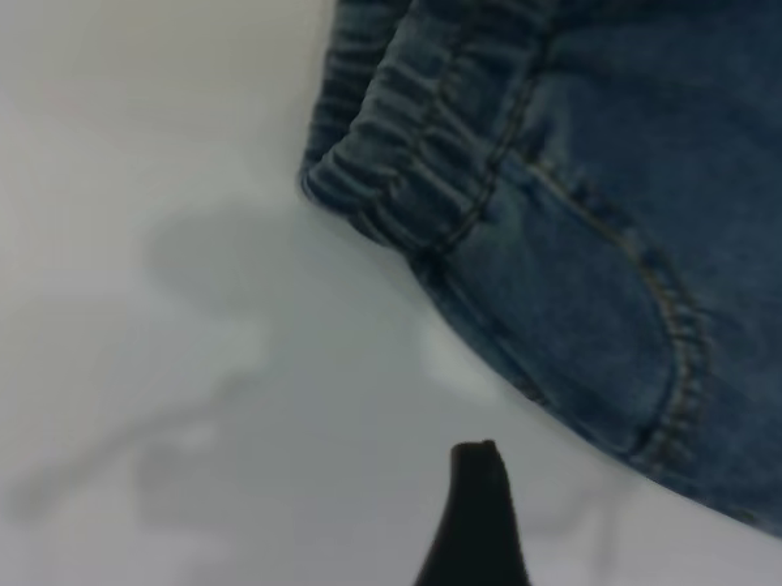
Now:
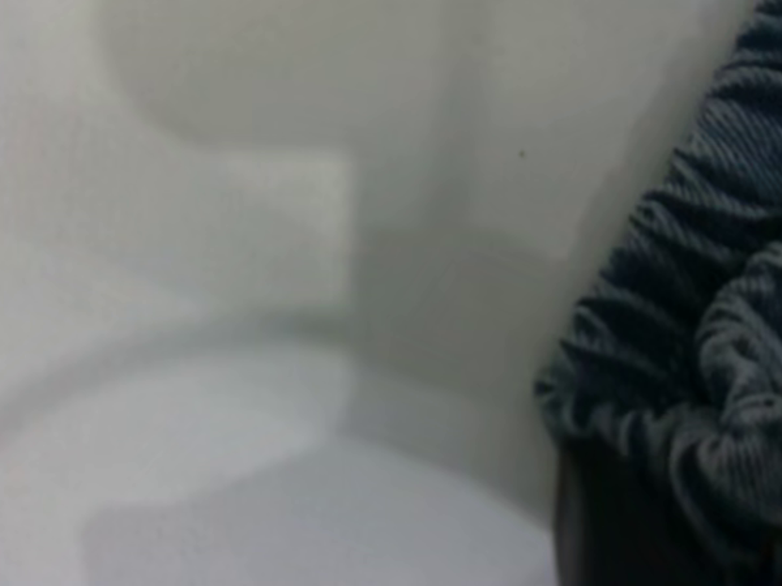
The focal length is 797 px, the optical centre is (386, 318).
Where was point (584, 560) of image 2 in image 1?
on the gripper
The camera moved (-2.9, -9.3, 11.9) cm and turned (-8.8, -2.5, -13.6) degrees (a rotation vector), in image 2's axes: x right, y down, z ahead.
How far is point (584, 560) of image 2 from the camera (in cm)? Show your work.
Same point in image 1: it moves with the camera, so can't triangulate
Depth by eye: about 9.4 cm
